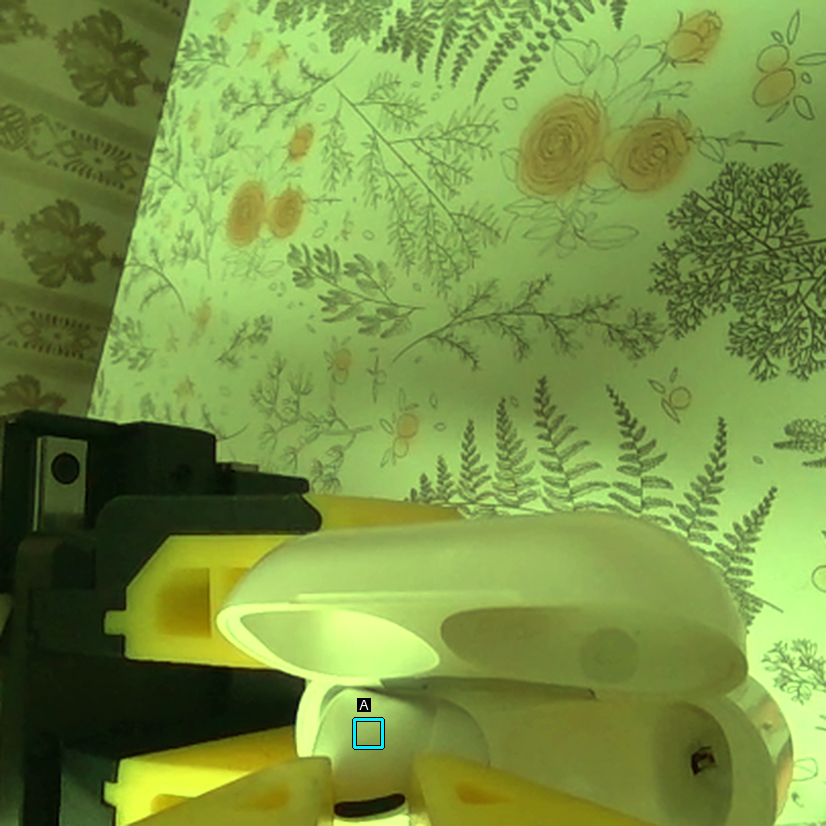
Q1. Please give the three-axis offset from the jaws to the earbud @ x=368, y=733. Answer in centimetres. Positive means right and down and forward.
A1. +0.0, -0.3, +0.7

